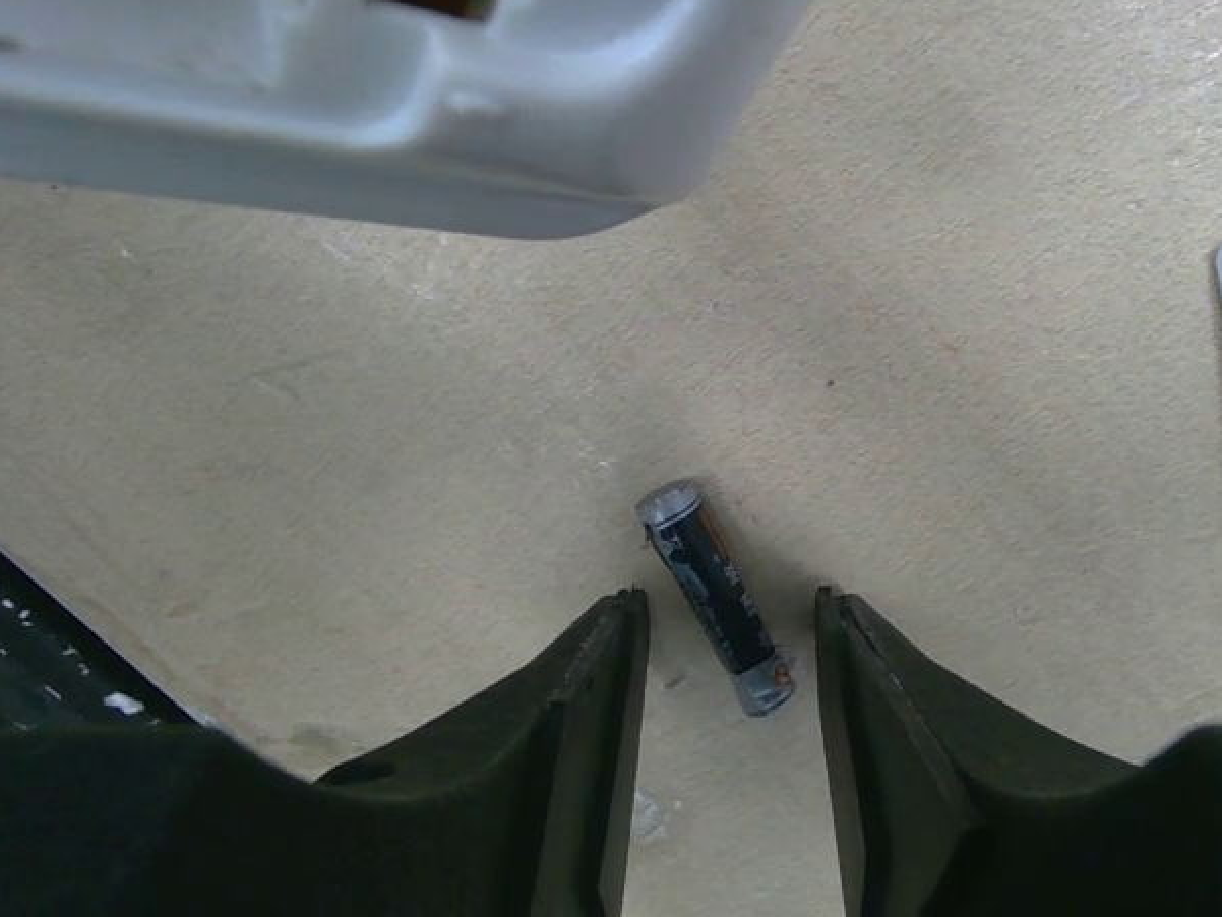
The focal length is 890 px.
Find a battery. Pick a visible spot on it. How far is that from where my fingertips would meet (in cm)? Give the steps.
Where the fingertips would meet: at (730, 598), depth ~ 14.8 cm
Battery: at (686, 541), depth ~ 14.2 cm
Ahead = object depth - fingertip depth = 14.2 - 14.8 = -0.6 cm
Right of the fingertips ~ -0.7 cm
Down from the fingertips ~ -1.0 cm
Distance = sqrt(ahead**2 + right**2 + down**2) = sqrt((-0.6)**2 + (-0.7)**2 + (-1.0)**2) = 1.4 cm
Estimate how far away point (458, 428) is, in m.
0.148
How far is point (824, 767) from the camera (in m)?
0.163
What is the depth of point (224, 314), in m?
0.145
